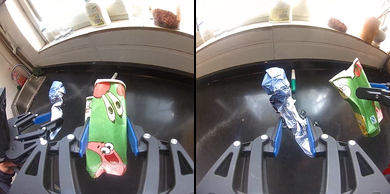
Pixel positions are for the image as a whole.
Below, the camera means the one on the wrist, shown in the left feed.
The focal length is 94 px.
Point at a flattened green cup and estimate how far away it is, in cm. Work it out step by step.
Location: (108, 122)
Opposite edges: (89, 126), (127, 125)
Apparent size = sqrt((127 - 89)^2 + (126 - 125)^2) = 38 px
True size: about 4.3 cm
Depth = focal length * true size / apparent size = 94 * 4.3 / 38 = 10.6 cm
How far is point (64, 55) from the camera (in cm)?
39.1
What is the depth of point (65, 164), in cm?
4.4
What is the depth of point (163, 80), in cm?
28.0
